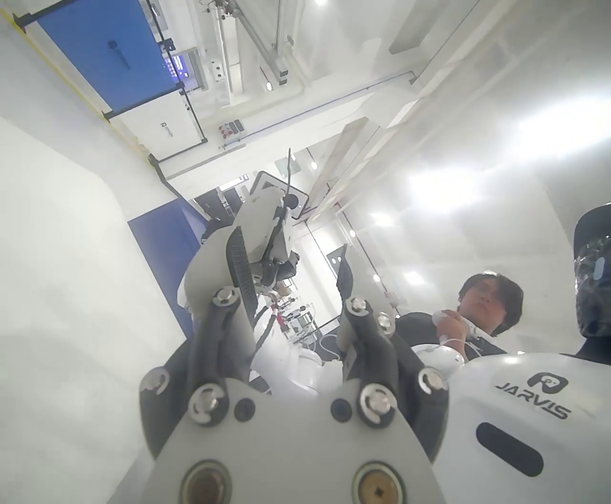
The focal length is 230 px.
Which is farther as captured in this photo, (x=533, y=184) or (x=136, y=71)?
(x=533, y=184)

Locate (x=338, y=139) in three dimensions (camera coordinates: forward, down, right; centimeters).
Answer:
(590.8, -292.5, 109.0)

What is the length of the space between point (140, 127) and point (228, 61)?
2.770 metres

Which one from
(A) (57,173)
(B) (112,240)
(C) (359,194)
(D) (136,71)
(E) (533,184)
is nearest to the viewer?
(A) (57,173)

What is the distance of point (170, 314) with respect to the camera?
637 millimetres

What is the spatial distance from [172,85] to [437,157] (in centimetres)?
484.4

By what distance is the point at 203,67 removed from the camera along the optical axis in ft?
14.613

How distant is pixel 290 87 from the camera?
15.313 ft

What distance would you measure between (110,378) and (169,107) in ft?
13.742

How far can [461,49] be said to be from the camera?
3.395m

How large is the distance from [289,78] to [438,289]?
584.3 centimetres

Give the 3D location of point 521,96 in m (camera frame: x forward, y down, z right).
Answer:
(3.098, -2.346, 3.379)

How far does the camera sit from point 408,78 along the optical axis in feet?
14.273

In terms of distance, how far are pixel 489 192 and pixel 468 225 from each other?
29.42 inches

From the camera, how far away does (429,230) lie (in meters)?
5.160

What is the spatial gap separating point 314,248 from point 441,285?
3.947 m

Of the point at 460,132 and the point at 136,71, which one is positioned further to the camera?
the point at 460,132

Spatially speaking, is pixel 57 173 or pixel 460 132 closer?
pixel 57 173

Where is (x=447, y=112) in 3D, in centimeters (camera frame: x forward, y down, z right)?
(409.5, -260.6, 282.5)

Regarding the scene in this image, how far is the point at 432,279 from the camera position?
5.497 m

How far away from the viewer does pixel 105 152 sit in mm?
2445

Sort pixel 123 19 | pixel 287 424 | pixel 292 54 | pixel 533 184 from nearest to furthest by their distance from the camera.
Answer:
1. pixel 287 424
2. pixel 123 19
3. pixel 533 184
4. pixel 292 54

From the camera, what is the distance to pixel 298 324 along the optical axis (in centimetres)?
729.4
